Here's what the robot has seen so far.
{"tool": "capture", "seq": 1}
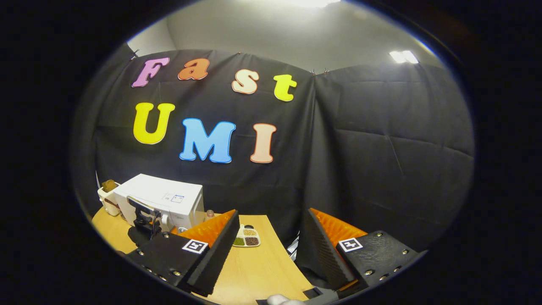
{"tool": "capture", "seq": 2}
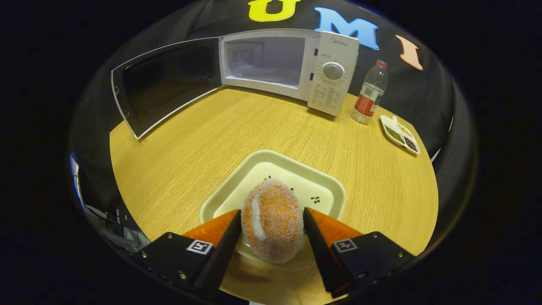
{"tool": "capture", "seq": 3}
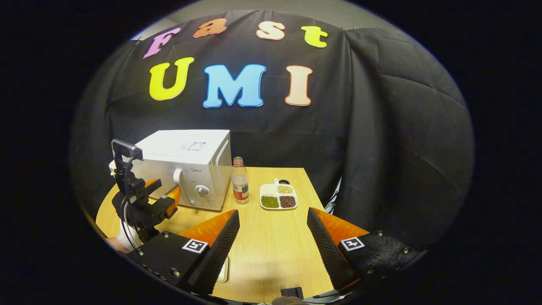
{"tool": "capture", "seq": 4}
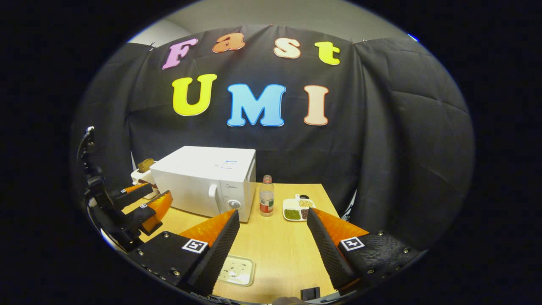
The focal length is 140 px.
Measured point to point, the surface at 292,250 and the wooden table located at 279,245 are fifty millimetres apart.
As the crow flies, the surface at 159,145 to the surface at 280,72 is one thousand thirteen millimetres.
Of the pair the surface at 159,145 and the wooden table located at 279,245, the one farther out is the surface at 159,145.
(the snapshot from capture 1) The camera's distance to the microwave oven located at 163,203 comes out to three hundred fifty-four millimetres.
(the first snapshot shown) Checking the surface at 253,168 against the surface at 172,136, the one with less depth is the surface at 172,136.
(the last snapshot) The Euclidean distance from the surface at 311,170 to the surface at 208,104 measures eight hundred forty-three millimetres.
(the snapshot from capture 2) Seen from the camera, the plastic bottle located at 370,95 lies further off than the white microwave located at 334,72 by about forty millimetres.
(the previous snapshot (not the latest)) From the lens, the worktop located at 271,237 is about three hundred seventy-one millimetres away.
